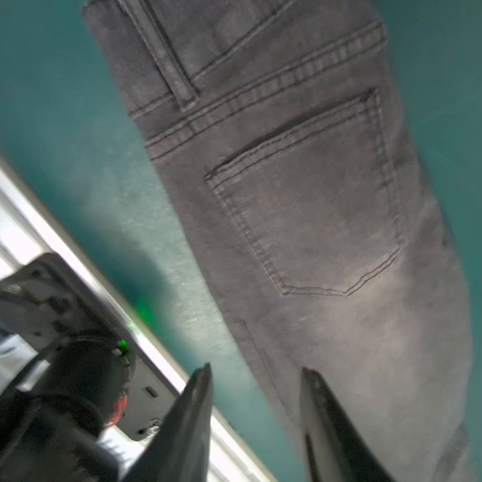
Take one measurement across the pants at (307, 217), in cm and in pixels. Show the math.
Physical span ≈ 20.0 cm
Endpoints: (199, 268), (421, 165)
Apparent span = sqrt((421 - 199)^2 + (268 - 165)^2) = 245 px
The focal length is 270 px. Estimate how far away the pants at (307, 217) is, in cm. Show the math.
Depth = focal length * physical span / apparent span = 270 * 20.0 / 245 = 22.0 cm
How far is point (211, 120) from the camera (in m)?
0.19
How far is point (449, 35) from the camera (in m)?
0.20
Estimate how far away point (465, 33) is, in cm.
19.6
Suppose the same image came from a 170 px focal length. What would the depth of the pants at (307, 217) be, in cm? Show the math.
Depth = focal length * physical span / apparent span = 170 * 20.0 / 245 = 13.9 cm
